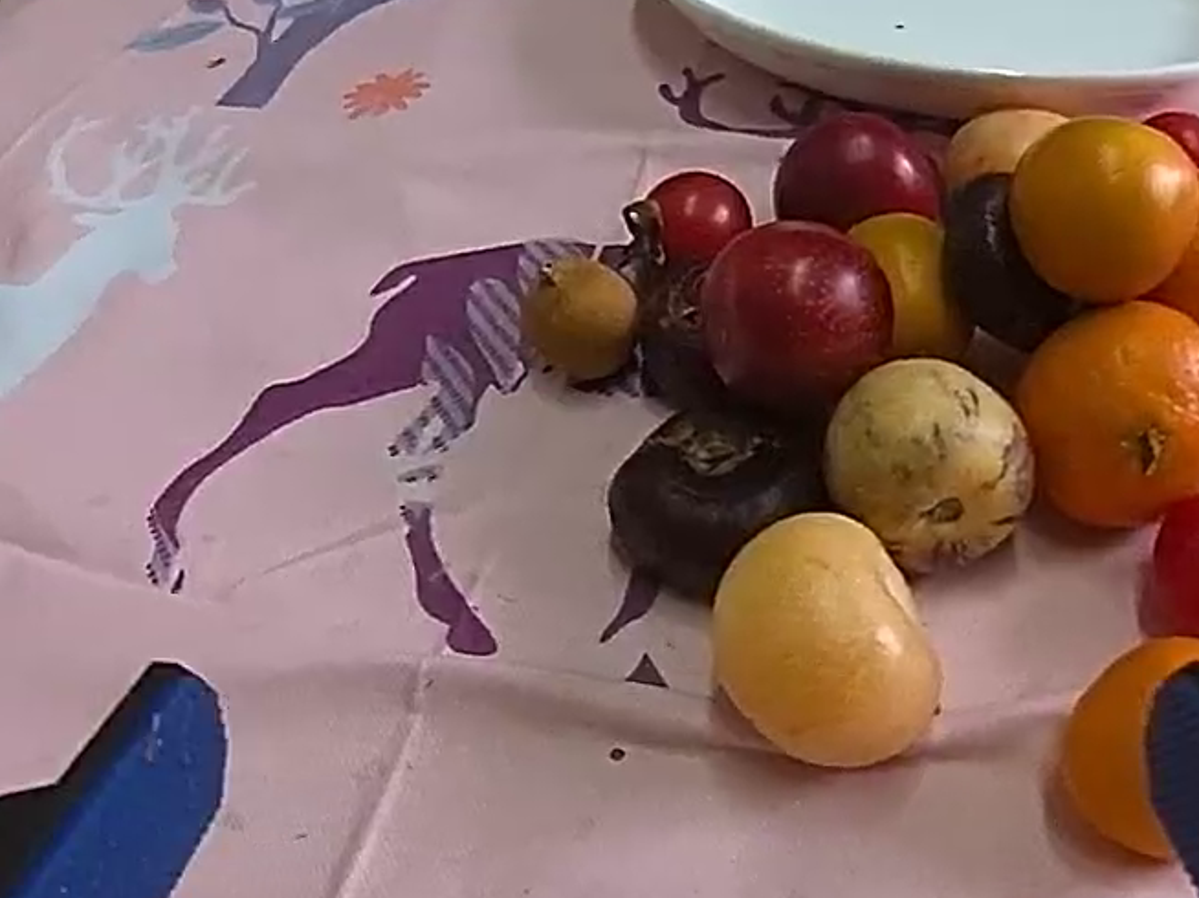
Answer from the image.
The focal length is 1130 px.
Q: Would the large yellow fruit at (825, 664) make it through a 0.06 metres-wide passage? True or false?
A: true
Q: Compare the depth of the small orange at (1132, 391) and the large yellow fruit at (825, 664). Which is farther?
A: The more distant is the small orange.
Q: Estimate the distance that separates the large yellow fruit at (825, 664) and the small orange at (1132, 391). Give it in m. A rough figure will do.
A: About 0.08 metres, straight-line.
